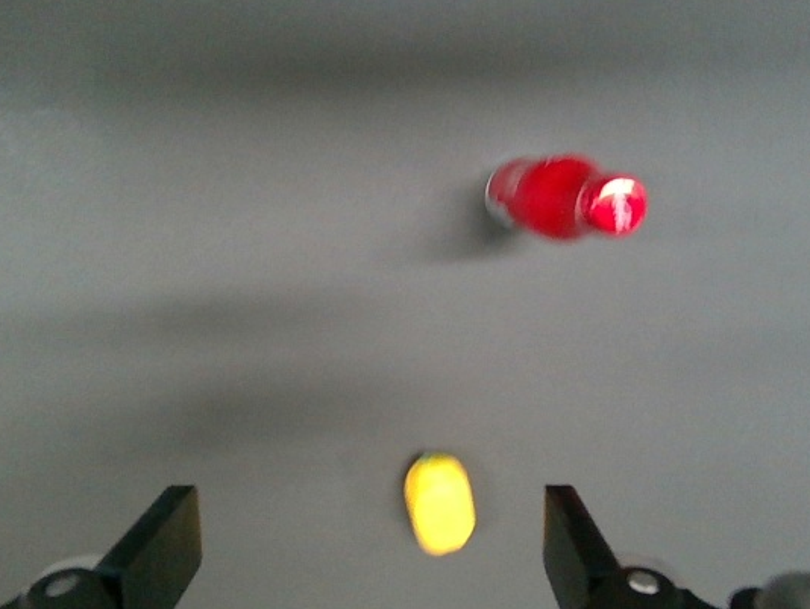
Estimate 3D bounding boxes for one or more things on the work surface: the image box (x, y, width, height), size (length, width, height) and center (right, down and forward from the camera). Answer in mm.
- red bottle: [485, 156, 163, 84]; [40, 39, 187]; [80, -68, 357] mm
- yellow block: [405, 453, 71, 103]; [73, 51, 37]; [27, 157, 474] mm

